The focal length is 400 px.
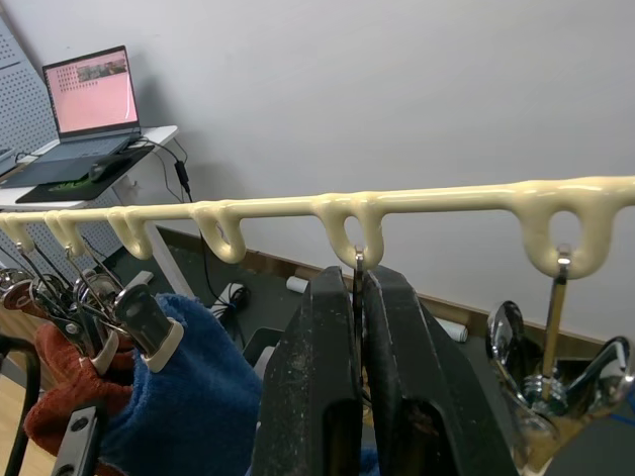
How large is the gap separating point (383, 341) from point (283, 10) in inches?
34.00

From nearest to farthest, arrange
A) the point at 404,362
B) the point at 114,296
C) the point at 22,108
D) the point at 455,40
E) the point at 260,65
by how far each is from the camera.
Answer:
the point at 404,362, the point at 114,296, the point at 455,40, the point at 260,65, the point at 22,108

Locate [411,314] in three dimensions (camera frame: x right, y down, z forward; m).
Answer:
(0.018, 0.015, 0.075)

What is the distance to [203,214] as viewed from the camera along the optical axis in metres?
0.104

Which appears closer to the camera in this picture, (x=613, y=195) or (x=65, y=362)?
(x=613, y=195)

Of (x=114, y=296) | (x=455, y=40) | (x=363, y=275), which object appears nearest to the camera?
(x=363, y=275)

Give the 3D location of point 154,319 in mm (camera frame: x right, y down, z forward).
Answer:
(-61, 31, 147)

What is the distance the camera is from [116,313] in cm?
13.6

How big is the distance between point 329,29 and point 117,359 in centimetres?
76.9

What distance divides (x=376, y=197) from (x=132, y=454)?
0.149 m

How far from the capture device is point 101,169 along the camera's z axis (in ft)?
2.967

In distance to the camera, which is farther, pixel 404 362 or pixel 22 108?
pixel 22 108

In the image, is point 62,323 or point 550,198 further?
point 62,323

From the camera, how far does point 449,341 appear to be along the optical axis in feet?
0.235

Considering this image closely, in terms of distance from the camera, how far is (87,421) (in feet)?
0.439

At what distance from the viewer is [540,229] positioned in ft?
0.257

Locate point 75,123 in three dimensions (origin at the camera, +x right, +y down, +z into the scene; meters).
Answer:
(-0.716, -0.338, 1.151)

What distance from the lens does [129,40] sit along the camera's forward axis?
105.0 cm

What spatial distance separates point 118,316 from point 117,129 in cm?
111.6

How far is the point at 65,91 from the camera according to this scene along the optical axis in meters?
1.144

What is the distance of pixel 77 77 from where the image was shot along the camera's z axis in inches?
43.85

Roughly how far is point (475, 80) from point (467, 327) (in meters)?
0.657

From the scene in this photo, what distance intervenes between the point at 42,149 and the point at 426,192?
4.757 feet
